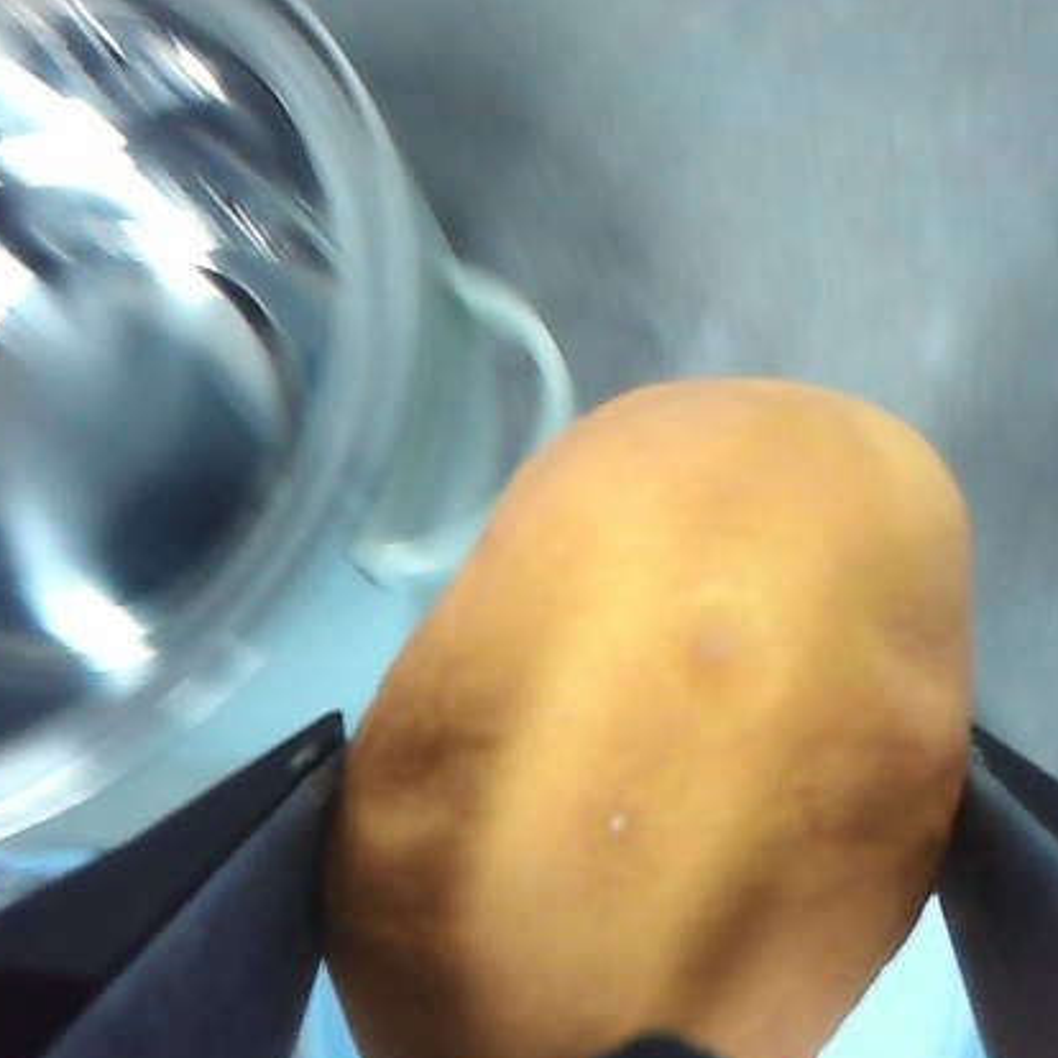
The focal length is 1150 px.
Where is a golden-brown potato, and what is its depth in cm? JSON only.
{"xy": [658, 729], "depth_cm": 9.2}
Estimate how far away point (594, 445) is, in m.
0.110
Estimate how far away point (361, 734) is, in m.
0.112
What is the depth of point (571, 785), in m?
0.091
